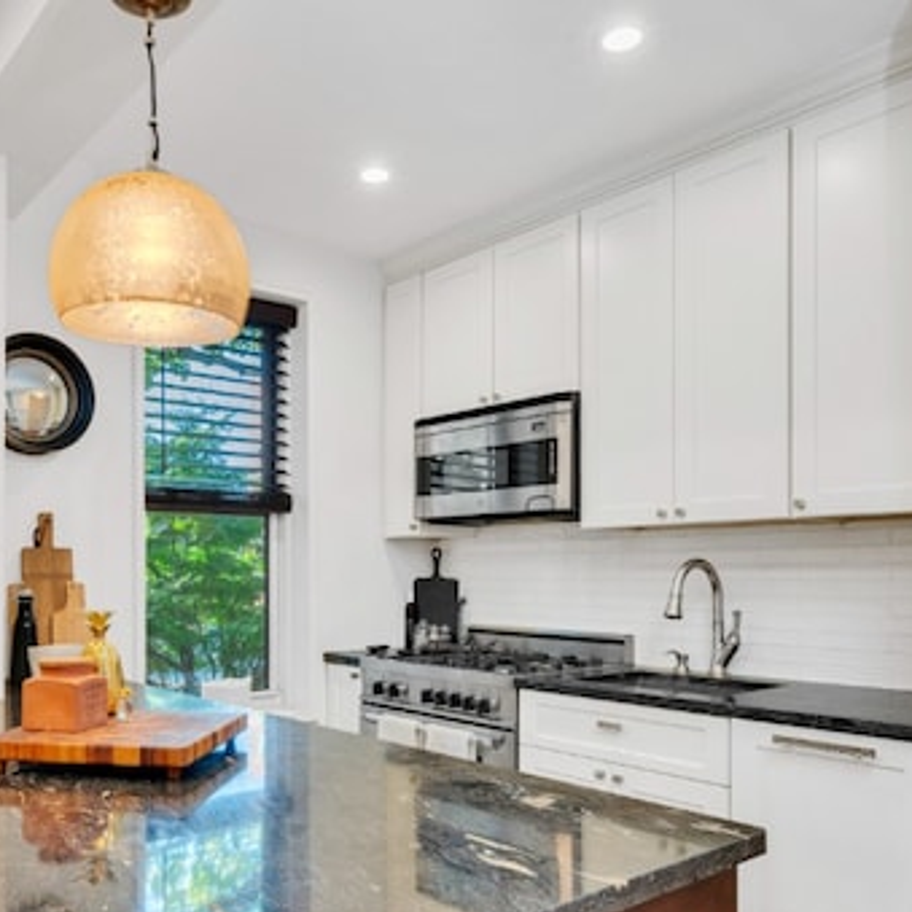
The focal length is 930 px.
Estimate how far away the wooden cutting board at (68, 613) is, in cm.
298.0
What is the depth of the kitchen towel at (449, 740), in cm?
318.6
